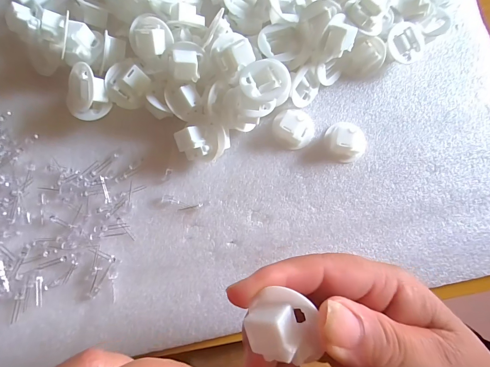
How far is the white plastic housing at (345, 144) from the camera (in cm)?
22.8
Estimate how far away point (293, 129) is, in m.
0.219
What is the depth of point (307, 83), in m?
0.224
